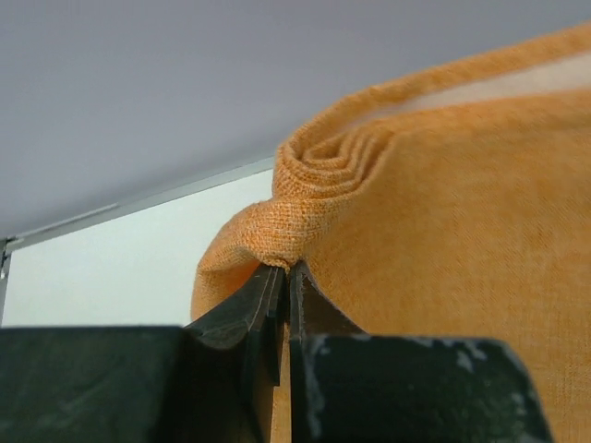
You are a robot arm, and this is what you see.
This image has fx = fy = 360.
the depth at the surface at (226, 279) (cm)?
14.4

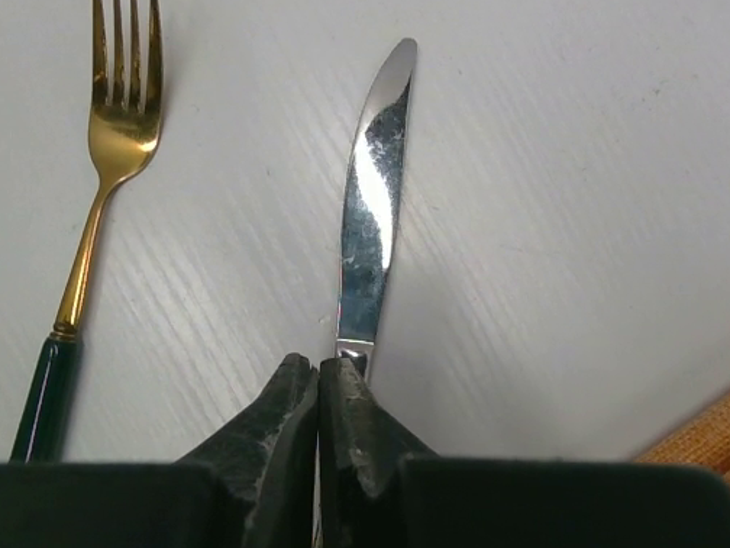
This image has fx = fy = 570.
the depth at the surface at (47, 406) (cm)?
16.7

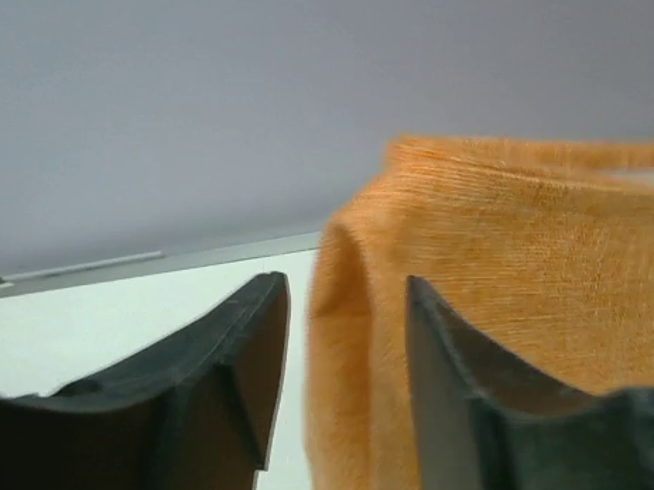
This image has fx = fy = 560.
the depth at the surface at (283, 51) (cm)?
36.8

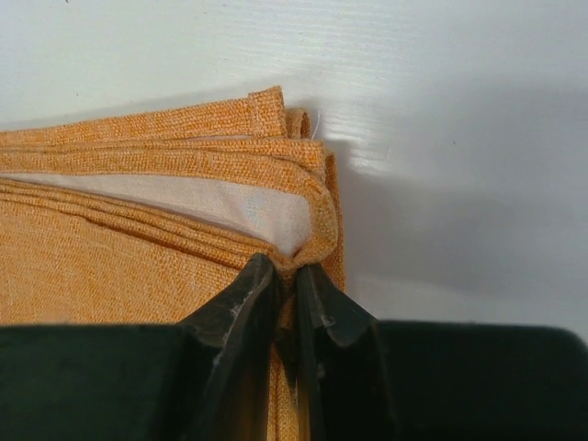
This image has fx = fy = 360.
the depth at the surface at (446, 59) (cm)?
16.4

